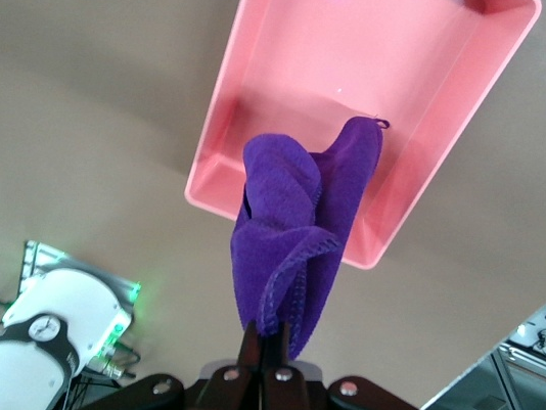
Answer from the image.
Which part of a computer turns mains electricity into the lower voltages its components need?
The power supply unit
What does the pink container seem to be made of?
Plastic
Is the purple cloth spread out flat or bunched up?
Bunched up
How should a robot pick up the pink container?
Grip it firmly by the rim and keep it level as it is lifted.
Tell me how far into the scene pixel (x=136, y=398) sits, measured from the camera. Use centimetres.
10.7 cm, roughly.
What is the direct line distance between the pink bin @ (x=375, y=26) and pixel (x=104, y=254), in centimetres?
Just about 52.9 cm.
